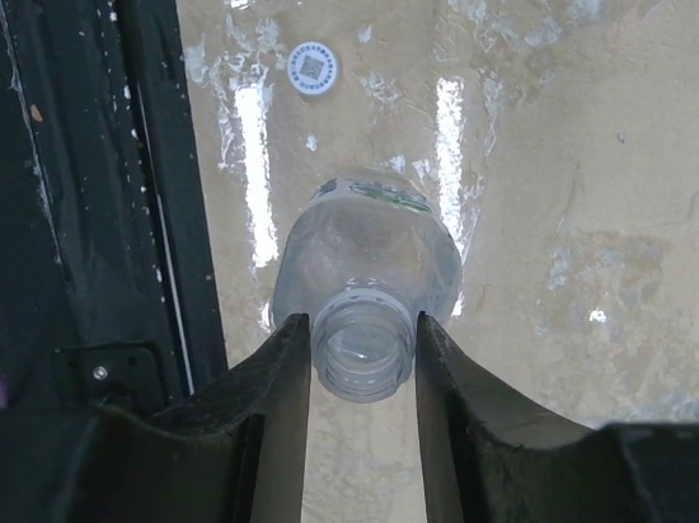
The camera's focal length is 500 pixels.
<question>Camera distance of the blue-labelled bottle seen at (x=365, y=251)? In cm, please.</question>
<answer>Estimated at 16.7 centimetres.</answer>
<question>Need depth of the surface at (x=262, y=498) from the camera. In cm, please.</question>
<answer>Around 7.8 centimetres.</answer>
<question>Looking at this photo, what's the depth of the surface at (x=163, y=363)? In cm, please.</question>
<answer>The camera is 34.6 centimetres from the surface at (x=163, y=363).</answer>
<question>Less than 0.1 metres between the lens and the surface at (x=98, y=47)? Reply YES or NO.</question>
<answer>NO</answer>
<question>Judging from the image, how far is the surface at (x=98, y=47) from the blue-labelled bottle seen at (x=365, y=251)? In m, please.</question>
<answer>roughly 0.232 metres</answer>
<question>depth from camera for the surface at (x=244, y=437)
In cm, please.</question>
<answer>Maybe 6.9 centimetres.</answer>
